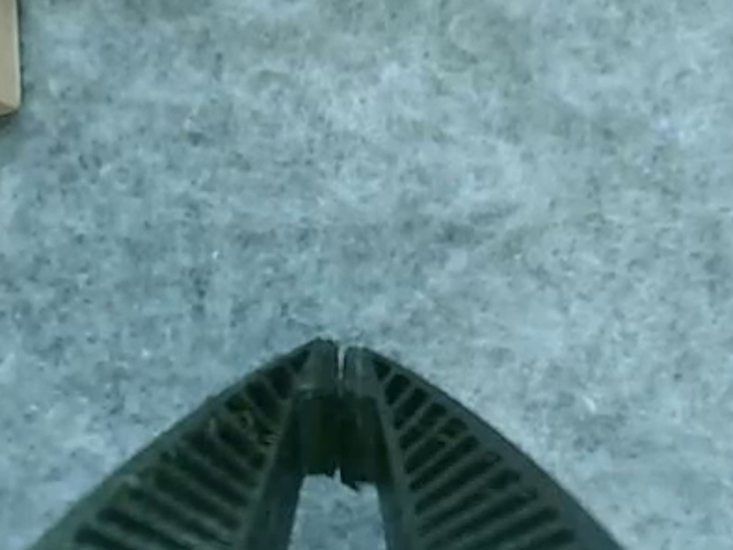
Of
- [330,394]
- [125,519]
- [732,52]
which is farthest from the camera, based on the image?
[732,52]

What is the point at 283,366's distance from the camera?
0.119 meters

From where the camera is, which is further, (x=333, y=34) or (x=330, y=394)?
(x=333, y=34)

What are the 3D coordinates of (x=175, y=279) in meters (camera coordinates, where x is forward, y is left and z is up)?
(0.147, 0.033, -0.001)

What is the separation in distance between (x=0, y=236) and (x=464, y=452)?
0.095m

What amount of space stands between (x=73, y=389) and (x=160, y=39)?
0.063 m

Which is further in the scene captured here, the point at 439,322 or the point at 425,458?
the point at 439,322

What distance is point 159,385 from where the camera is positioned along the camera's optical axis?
0.146 m

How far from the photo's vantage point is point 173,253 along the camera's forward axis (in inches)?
5.79

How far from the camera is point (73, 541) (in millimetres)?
89

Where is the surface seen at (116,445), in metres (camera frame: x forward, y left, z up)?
(0.146, 0.042, -0.028)

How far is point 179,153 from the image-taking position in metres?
0.148

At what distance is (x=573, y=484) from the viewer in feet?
0.445

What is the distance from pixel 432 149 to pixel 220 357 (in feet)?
0.166

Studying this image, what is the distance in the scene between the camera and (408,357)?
0.140 metres

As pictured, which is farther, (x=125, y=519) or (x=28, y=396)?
(x=28, y=396)

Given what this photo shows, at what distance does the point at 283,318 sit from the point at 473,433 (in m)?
0.049

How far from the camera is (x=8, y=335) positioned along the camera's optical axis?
0.492 ft

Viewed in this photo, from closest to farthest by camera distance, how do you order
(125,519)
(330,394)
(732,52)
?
(125,519)
(330,394)
(732,52)

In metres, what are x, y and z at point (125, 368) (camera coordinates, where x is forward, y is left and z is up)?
(0.147, 0.041, -0.016)

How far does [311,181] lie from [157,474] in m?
0.062

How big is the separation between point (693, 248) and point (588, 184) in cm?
1.9

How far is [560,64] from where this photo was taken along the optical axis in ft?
0.459
